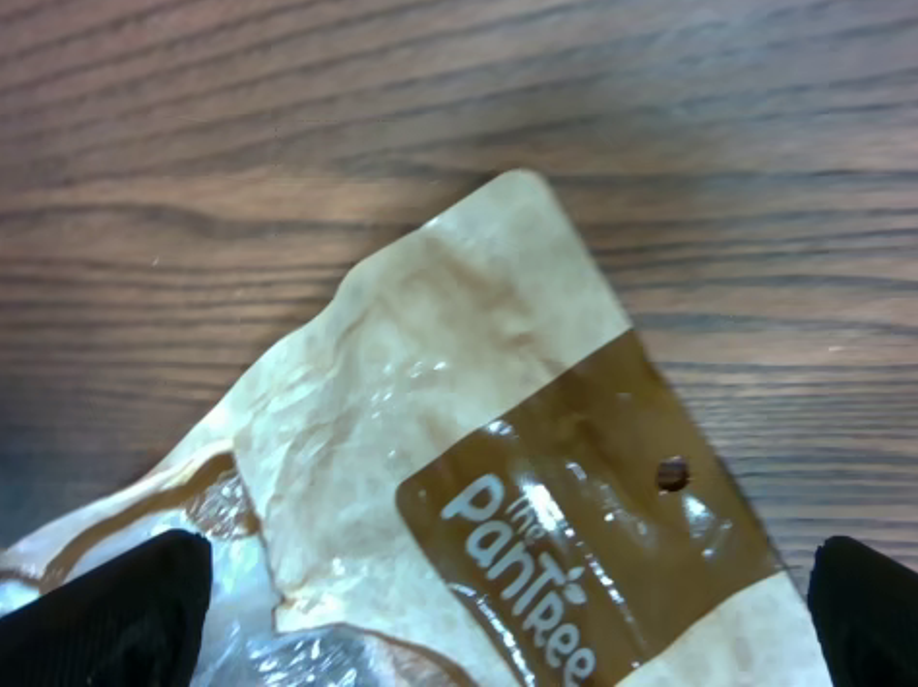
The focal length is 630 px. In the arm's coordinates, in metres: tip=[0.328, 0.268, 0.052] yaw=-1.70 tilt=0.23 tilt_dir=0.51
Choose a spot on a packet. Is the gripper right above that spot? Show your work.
Packet: at (508, 531)
Where the gripper would land: (545, 430)
Gap right in the picture ≈ -0.008 m
Gap up in the picture ≈ -0.025 m
Picture right, in the arm's axes = (cos(yaw), sin(yaw)) = (cos(-1.70), sin(-1.70)) = (-0.129, -0.992)
Picture up, in the arm's axes = (-sin(yaw), cos(yaw)) = (0.992, -0.129)
Move = gap right · picture right + gap up · picture up = -0.008 · (-0.129, -0.992) + (-0.025) · (0.992, -0.129) = (-0.024, 0.011) m
Target = tip + move = (0.328, 0.268) + (-0.024, 0.011) = (0.304, 0.279) m
Length of the move = √((-0.024)² + 0.011²) = 0.026 m
Lined up (within 0.02 m)? 0.026 ≥ 0.02, so no
